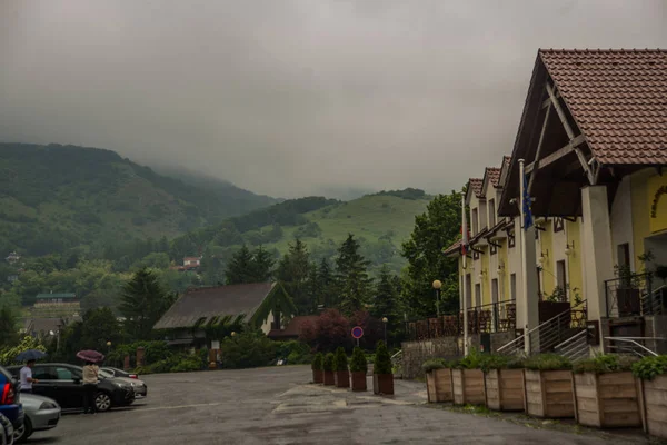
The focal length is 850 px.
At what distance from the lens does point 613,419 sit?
538 inches

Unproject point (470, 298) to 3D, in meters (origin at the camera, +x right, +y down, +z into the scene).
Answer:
(7.00, 3.88, 43.59)

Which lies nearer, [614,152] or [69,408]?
[614,152]

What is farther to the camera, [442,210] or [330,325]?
[330,325]

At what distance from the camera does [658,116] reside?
828 inches

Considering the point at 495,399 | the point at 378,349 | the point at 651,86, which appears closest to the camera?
the point at 495,399

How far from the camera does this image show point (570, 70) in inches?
895

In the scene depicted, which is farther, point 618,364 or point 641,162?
point 641,162

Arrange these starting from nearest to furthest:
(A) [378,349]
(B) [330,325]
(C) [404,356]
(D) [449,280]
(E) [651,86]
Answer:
(E) [651,86] → (A) [378,349] → (C) [404,356] → (D) [449,280] → (B) [330,325]

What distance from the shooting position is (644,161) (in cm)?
1942

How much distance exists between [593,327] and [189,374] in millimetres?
57216

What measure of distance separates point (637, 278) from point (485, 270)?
1853 centimetres

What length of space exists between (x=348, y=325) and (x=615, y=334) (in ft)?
194

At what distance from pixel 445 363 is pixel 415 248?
35.5 m

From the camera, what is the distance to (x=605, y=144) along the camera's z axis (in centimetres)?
1998

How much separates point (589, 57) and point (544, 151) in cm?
287

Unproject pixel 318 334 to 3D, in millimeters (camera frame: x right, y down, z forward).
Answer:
(-1387, 10327, 79000)

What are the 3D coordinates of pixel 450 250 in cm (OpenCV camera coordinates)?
(609, 147, 4434)

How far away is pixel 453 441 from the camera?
510 inches

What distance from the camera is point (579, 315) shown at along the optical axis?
2752 cm

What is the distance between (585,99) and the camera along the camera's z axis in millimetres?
21672

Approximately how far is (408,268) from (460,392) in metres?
37.9

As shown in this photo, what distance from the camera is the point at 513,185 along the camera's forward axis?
2638 cm
